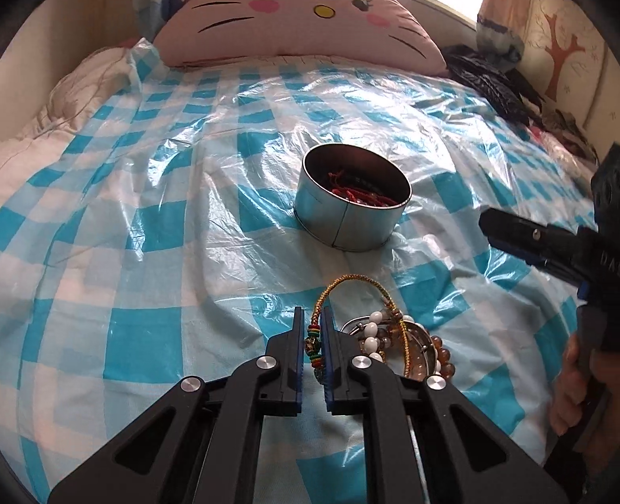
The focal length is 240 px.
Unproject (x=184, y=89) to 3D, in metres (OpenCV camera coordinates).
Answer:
(-0.310, -0.404, 0.447)

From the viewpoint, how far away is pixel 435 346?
0.143 meters

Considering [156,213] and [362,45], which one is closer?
[156,213]

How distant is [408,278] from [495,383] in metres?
0.112

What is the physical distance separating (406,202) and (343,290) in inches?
3.38

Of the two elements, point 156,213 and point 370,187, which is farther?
point 370,187

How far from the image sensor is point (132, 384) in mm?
100

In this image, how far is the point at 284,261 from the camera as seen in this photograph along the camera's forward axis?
0.593ft

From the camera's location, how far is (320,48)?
60.7 centimetres

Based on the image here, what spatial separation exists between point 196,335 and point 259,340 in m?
0.045

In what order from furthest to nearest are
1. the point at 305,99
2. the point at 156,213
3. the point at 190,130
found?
the point at 305,99
the point at 190,130
the point at 156,213

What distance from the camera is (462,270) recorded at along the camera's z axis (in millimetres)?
195

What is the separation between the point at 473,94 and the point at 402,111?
0.572 m

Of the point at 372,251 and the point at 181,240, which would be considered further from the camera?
the point at 372,251

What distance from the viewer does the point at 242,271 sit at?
16.8 centimetres

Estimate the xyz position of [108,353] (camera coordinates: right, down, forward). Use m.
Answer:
(-0.128, 0.065, 0.106)

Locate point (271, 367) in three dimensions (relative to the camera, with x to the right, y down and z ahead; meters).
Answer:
(-0.013, 0.039, 0.075)

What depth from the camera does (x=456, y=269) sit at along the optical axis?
0.640ft

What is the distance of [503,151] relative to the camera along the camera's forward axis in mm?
331

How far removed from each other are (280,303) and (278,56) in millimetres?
825

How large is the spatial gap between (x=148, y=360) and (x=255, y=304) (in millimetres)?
81

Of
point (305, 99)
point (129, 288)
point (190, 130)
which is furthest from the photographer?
point (305, 99)

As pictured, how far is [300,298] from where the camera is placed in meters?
0.165
